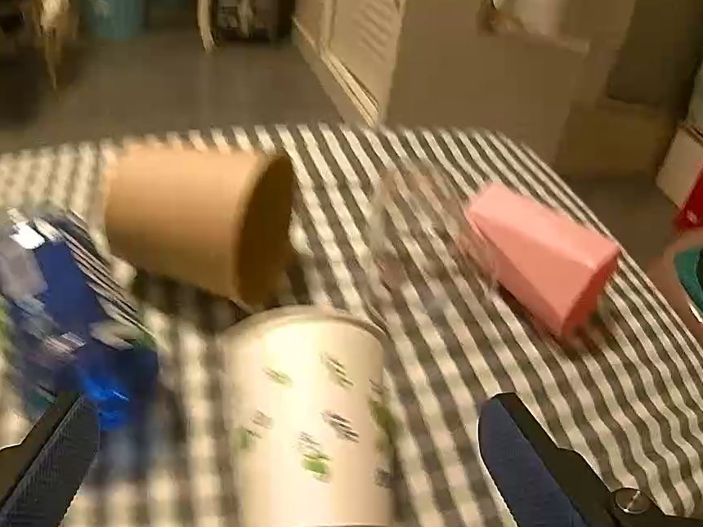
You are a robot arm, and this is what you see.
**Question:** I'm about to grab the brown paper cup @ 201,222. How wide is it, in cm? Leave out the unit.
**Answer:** 7.3

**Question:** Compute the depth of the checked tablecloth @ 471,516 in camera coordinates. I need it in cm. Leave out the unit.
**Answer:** 19.3

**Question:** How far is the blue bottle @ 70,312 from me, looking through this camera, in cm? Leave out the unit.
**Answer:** 18.8

